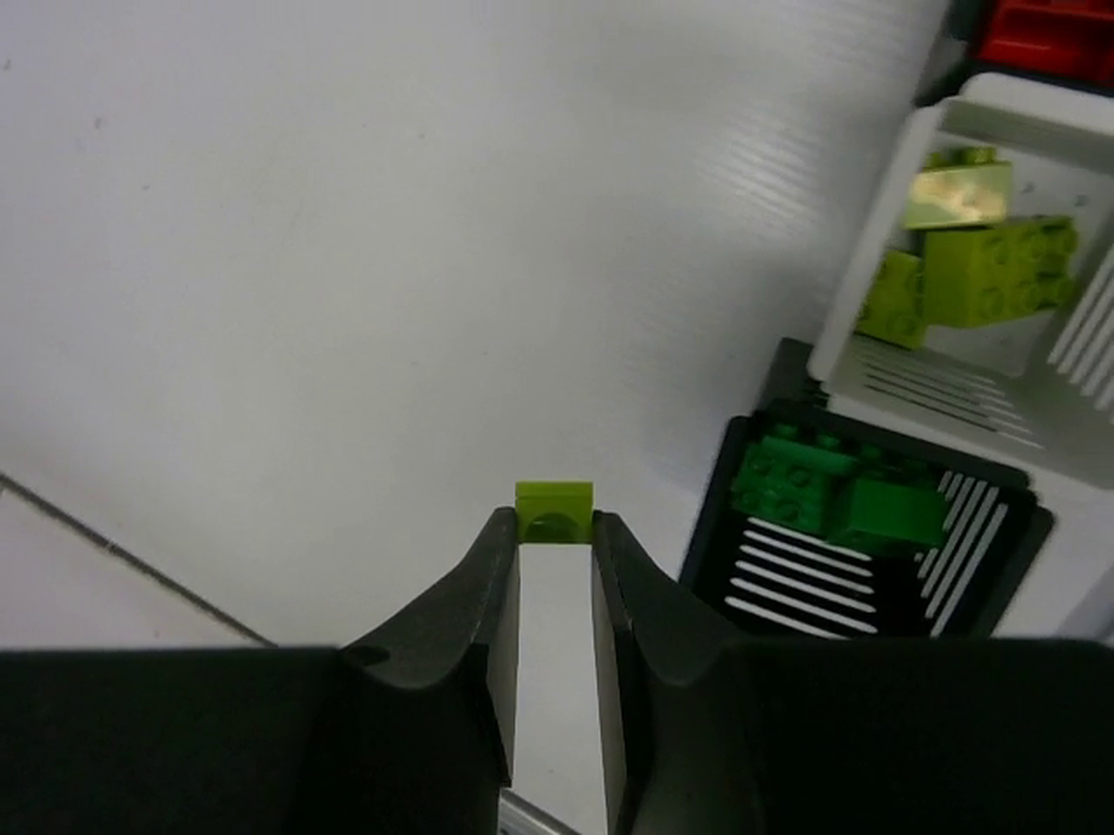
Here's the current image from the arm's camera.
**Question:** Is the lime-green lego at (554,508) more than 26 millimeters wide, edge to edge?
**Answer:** Nope

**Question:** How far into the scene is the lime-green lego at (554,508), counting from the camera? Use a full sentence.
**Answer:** Seen from the camera, the lime-green lego at (554,508) lies at a depth of 141 millimeters.

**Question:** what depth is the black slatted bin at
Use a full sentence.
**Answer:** The camera sees the black slatted bin at a depth of 251 millimeters.

